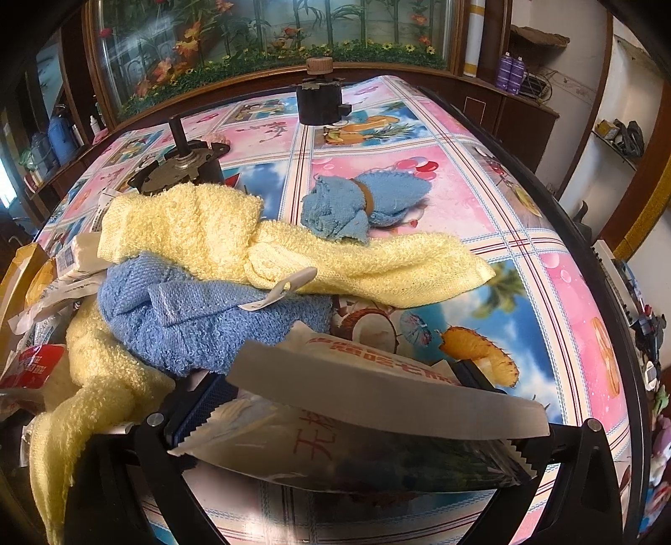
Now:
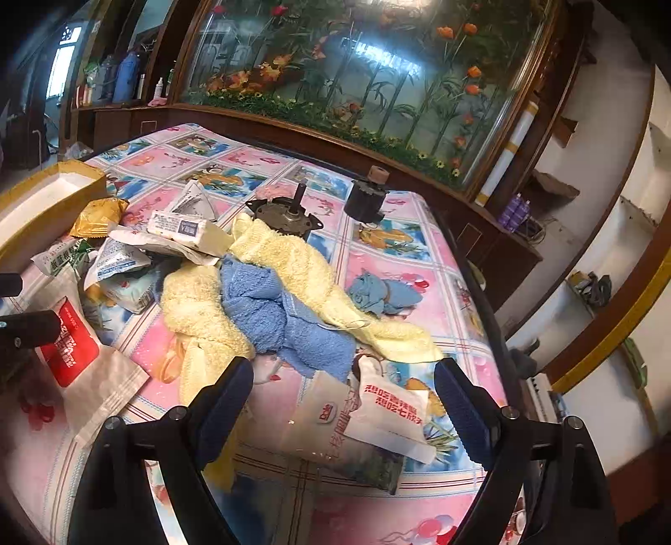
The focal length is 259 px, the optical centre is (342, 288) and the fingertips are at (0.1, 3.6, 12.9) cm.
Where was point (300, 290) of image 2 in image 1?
[200, 261]
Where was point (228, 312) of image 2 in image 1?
[116, 340]
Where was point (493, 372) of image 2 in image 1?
[574, 272]
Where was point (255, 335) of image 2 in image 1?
[155, 359]
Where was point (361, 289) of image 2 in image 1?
[315, 208]
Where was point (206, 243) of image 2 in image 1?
[90, 261]
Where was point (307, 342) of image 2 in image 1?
[216, 355]
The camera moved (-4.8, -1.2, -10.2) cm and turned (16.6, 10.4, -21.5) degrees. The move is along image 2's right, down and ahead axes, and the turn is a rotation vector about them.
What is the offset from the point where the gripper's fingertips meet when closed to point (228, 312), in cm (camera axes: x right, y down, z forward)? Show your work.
In image 1: (116, 340)
Lens distortion: too large to triangulate
Estimated depth ≈ 16.1 cm
Right of the camera ≈ -7.6 cm
Down from the camera ≈ 1.6 cm
From the fingertips = (right, down, depth) − fingertips = (-7.6, 1.6, 16.1) − (0.1, 3.6, 12.9) = (-7.7, -2.0, 3.2) cm
Would the fingertips close on that exact spot? no
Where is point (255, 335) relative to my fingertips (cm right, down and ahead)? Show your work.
In image 1: (155, 359)
Lens distortion: too large to triangulate
Estimated depth ≈ 16.4 cm
Right of the camera ≈ -5.8 cm
Down from the camera ≈ 3.1 cm
From the fingertips = (right, down, depth) − fingertips = (-5.8, 3.1, 16.4) − (0.1, 3.6, 12.9) = (-5.9, -0.5, 3.5) cm
Would the fingertips close on that exact spot? no
